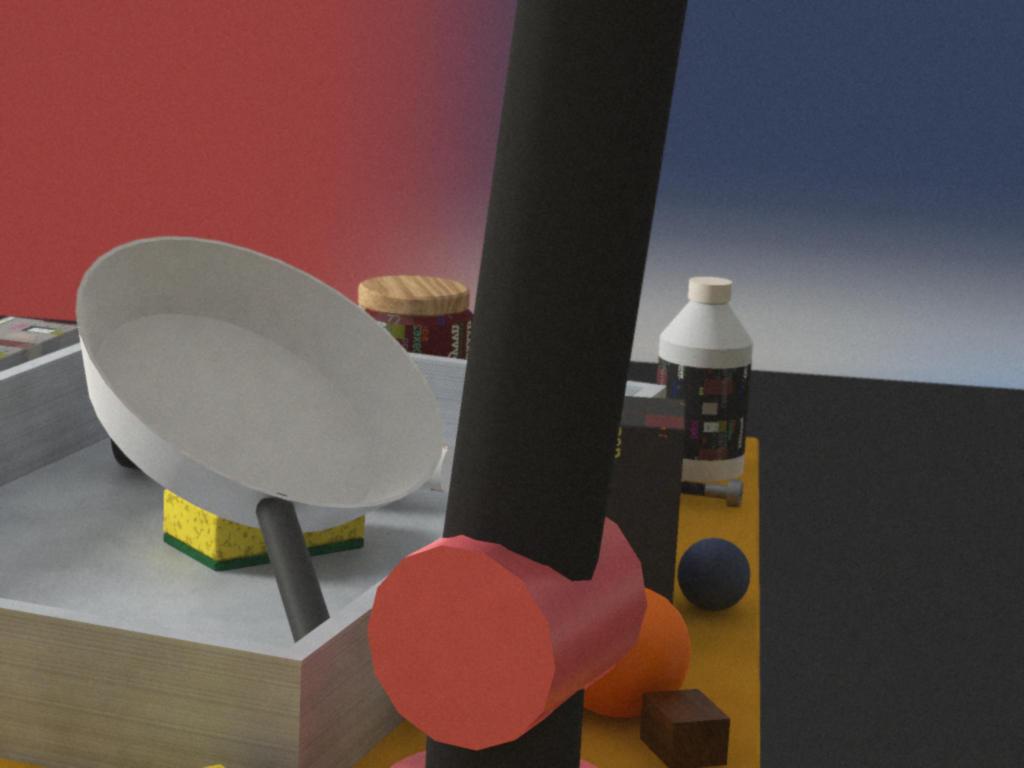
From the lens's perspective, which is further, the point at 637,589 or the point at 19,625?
the point at 19,625

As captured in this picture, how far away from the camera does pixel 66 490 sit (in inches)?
59.61

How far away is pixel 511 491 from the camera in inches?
36.63

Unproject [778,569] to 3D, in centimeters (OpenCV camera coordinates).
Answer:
(49.3, 34.3, 426.4)

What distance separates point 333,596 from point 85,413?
35.4cm

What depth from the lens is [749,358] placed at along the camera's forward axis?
1625 millimetres

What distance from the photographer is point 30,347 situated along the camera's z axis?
1.598 m

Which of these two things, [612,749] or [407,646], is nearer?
[407,646]

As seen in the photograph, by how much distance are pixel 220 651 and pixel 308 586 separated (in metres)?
0.184

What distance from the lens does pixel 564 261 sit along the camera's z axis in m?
0.903

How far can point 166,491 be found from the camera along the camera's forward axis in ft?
4.615

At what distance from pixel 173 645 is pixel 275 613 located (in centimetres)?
25.5

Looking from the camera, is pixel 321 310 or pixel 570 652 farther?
pixel 321 310

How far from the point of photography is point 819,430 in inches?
208.58

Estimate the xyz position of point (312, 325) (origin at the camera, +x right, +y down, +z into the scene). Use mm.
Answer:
(-129, -38, 1487)

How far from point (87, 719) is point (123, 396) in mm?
333

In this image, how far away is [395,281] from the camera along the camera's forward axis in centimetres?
170.3
